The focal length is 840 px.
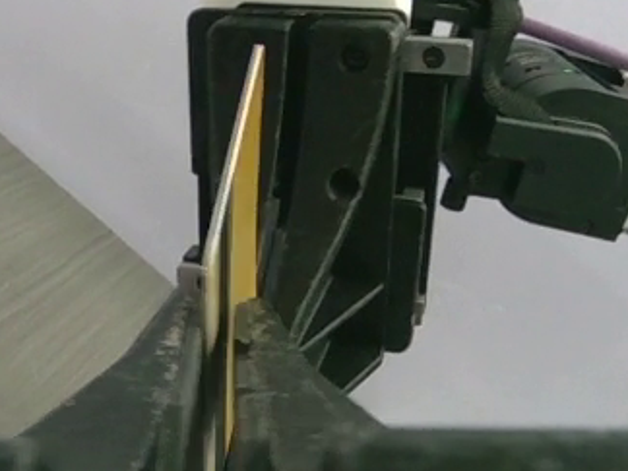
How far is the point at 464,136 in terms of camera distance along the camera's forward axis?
0.313 metres

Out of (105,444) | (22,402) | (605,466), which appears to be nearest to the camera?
(605,466)

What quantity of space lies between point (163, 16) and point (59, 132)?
150 millimetres

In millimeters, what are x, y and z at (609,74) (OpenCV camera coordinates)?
(118, -65, 347)

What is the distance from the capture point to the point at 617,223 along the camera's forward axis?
1.097ft

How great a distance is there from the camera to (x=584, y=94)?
12.28 inches

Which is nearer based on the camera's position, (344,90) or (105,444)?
(105,444)

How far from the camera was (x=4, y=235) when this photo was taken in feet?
2.093

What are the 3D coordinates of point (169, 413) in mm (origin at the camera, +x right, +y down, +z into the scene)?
(-16, 19, 89)

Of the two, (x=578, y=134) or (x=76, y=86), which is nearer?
(x=578, y=134)

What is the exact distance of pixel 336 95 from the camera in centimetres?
21.4

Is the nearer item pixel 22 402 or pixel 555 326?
pixel 22 402

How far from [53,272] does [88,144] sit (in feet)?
0.545

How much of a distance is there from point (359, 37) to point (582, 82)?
136mm

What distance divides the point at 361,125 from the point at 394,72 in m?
0.017

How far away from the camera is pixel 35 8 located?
741 millimetres

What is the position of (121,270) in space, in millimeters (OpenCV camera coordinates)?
(-169, 30, 722)

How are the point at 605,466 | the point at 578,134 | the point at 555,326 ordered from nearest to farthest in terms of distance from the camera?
1. the point at 605,466
2. the point at 578,134
3. the point at 555,326

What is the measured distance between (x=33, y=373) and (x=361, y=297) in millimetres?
367

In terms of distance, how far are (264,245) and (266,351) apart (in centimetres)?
10.1

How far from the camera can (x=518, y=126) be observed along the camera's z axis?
0.303 metres

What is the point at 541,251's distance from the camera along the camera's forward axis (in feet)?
2.403

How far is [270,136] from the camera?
21.8cm
